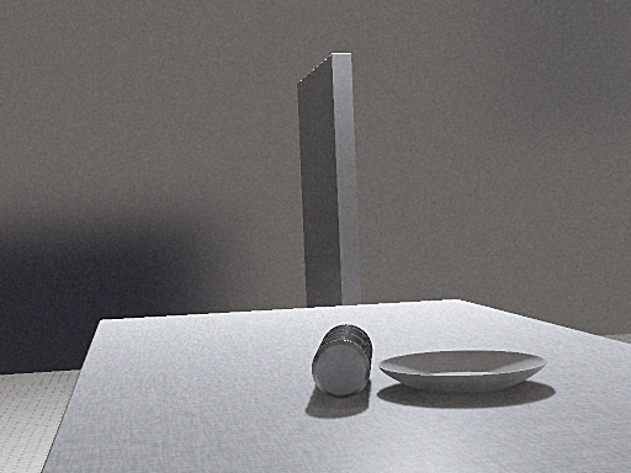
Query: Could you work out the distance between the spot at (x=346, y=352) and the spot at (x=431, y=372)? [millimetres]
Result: 135 mm
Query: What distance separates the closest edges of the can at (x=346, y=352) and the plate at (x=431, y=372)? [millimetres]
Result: 6 mm
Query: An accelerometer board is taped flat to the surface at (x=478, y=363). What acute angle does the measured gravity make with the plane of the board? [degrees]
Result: 59 deg
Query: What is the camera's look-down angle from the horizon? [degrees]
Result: 1 deg
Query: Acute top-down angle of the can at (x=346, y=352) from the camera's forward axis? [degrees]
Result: 4 deg
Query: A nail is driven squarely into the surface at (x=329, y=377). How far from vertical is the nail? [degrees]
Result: 90 deg
